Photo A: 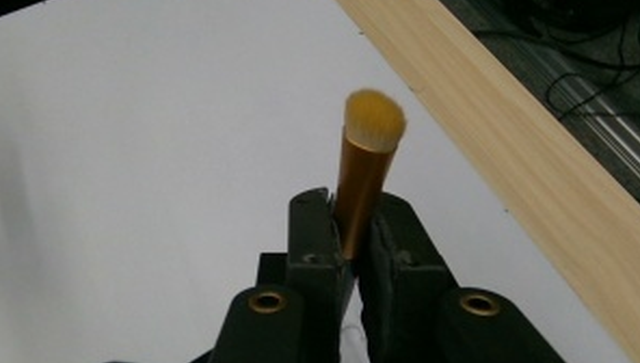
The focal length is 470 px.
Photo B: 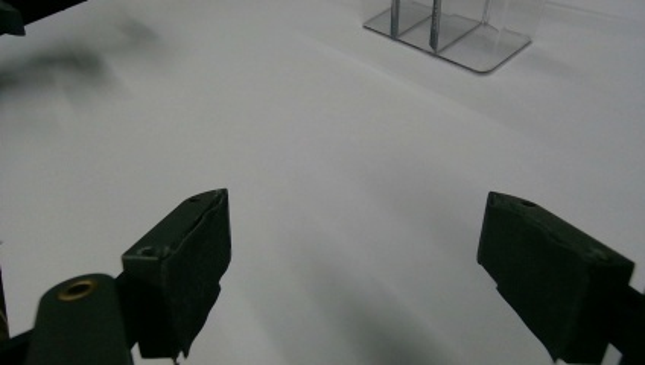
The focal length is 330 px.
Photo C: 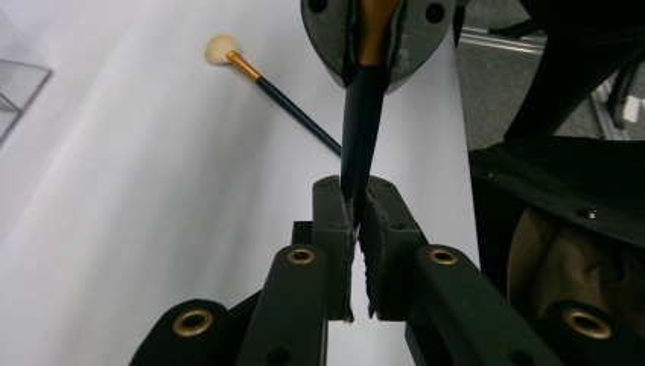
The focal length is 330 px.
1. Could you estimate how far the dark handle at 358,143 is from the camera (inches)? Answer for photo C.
approximately 3.6 inches
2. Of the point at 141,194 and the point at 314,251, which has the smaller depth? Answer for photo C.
the point at 314,251
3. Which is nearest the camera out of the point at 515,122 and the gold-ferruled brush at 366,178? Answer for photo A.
the gold-ferruled brush at 366,178
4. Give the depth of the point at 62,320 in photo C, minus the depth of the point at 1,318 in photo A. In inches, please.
-5.2 inches
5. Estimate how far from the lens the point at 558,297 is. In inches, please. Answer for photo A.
approximately 12.3 inches
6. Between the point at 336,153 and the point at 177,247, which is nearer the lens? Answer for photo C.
the point at 177,247
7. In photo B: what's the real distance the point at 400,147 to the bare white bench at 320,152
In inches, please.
approximately 1.9 inches
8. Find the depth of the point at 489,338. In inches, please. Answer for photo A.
approximately 2.6 inches
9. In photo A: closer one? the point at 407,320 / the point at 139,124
the point at 407,320
